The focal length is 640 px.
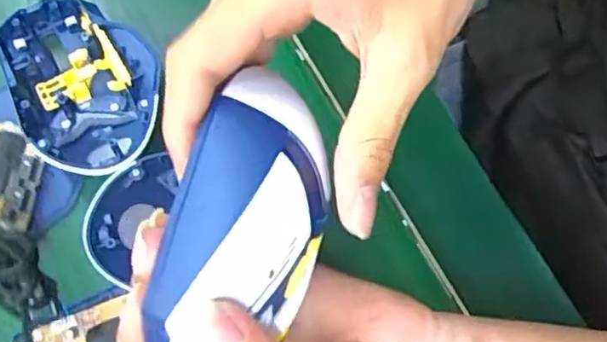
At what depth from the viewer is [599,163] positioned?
34.5 centimetres

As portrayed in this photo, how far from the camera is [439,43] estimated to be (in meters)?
0.213

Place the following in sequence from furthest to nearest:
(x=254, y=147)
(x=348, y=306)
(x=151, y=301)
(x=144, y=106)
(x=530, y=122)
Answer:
(x=530, y=122) → (x=144, y=106) → (x=348, y=306) → (x=254, y=147) → (x=151, y=301)

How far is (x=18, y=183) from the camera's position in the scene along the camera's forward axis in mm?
340

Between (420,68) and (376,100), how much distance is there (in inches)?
0.71

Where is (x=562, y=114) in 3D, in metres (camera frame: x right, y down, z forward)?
(0.149, -0.032, 0.366)

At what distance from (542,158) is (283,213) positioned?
0.220m

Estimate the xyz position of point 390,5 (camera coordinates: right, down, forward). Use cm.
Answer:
(2.8, -5.4, 20.8)

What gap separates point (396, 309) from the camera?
0.252 m

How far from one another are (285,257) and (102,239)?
0.478 feet

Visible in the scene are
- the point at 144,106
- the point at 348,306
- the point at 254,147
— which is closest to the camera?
the point at 254,147

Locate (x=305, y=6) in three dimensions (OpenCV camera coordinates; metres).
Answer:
(0.001, -0.052, 0.202)

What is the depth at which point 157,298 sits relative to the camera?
0.607ft

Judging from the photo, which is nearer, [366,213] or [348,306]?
[366,213]

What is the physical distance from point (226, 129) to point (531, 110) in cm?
23.5

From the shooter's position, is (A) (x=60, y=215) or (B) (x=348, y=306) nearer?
(B) (x=348, y=306)

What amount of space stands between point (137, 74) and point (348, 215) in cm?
17.0

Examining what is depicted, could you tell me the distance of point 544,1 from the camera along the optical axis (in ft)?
1.266

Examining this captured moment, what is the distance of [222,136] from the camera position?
0.207 metres

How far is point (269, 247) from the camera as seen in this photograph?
203 millimetres

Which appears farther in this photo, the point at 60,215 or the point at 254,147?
the point at 60,215

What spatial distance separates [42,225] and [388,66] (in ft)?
0.755

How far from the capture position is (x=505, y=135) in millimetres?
388
